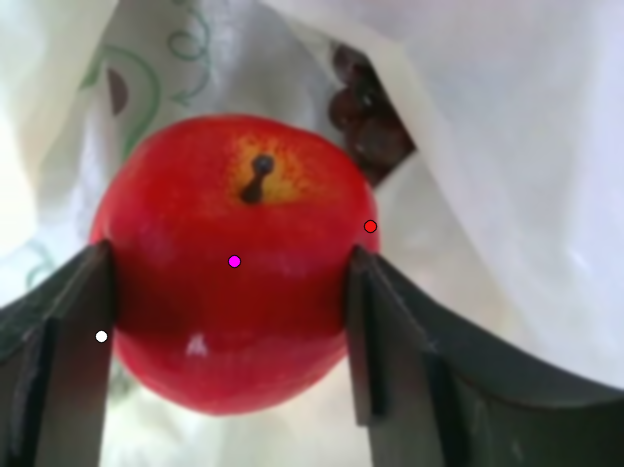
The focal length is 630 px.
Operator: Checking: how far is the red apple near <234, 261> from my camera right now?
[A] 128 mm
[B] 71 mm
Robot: A
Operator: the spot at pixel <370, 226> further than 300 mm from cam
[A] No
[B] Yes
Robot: A
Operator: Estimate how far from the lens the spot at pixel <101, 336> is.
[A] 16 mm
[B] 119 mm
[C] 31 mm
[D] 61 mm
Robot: B
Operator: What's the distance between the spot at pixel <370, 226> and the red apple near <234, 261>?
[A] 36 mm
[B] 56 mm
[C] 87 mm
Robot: A
